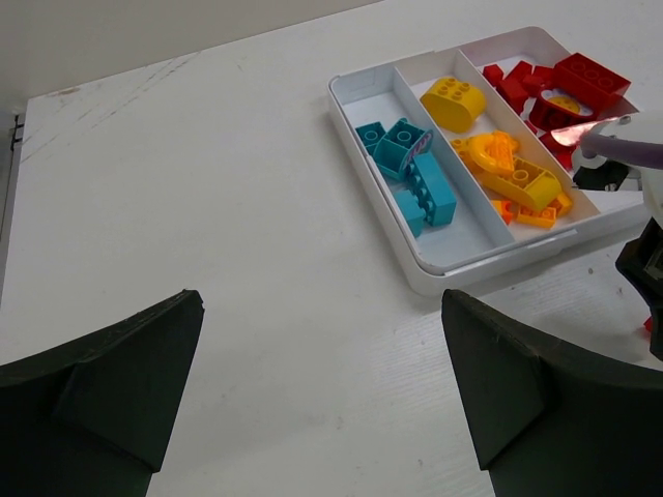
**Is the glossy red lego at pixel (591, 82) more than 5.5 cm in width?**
no

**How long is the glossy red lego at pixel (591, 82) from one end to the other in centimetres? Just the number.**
6.9

